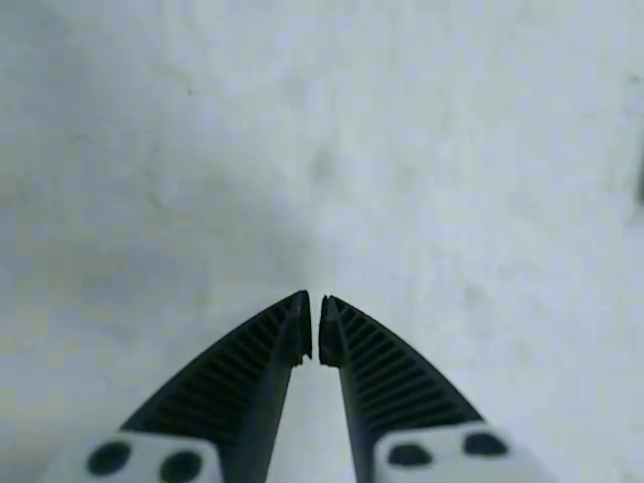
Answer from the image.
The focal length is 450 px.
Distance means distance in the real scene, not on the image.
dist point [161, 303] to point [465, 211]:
9 centimetres
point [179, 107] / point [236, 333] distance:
6 centimetres
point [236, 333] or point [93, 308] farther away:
point [93, 308]
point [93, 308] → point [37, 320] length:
2 centimetres
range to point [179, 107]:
12 centimetres
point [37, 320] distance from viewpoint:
14 centimetres
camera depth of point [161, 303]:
14 centimetres
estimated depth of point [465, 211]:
13 centimetres
